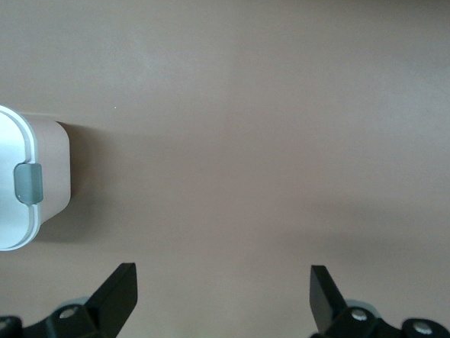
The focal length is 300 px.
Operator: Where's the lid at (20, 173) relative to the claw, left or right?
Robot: Left.
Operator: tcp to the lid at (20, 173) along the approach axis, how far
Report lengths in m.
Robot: 0.286m.
